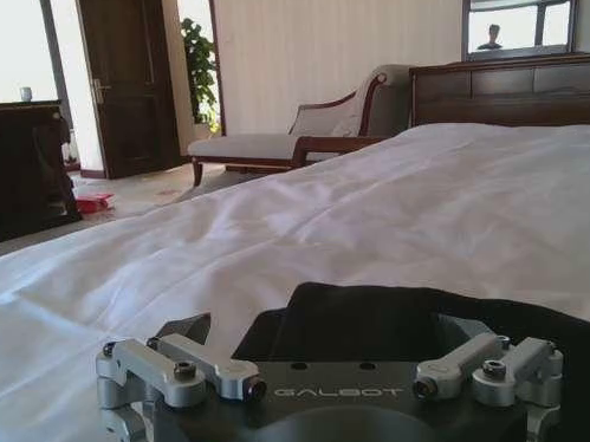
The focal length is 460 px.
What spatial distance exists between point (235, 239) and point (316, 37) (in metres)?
3.695

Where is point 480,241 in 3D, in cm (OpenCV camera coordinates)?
(18.5, 2.1, 46.0)

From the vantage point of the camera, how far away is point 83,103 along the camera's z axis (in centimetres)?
434.9

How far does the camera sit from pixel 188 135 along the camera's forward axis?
17.240 feet

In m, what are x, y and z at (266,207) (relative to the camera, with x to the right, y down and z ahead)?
(-0.038, -0.018, 0.630)

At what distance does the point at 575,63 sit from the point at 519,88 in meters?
0.300

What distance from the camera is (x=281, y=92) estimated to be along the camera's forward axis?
163.52 inches

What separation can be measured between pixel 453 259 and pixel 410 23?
3391mm

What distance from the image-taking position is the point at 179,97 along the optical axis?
200.66 inches

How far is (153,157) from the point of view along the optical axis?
15.954 feet

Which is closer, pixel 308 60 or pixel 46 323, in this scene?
pixel 46 323

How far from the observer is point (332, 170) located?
90.8cm

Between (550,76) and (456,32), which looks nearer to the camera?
(550,76)

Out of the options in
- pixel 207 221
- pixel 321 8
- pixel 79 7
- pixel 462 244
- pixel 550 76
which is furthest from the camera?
pixel 79 7

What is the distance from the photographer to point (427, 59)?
3.387 meters

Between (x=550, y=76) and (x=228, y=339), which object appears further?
(x=550, y=76)

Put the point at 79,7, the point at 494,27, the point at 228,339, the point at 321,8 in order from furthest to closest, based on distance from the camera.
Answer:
the point at 79,7 → the point at 321,8 → the point at 494,27 → the point at 228,339

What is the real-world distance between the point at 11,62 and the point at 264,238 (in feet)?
14.847

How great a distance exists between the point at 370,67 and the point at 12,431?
3.724 m

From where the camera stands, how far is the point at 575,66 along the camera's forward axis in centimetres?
251.2

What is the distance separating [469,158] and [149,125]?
175.47 inches

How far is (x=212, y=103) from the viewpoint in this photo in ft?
16.897

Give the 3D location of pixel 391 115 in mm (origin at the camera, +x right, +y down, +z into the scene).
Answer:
(672, -734, 3202)
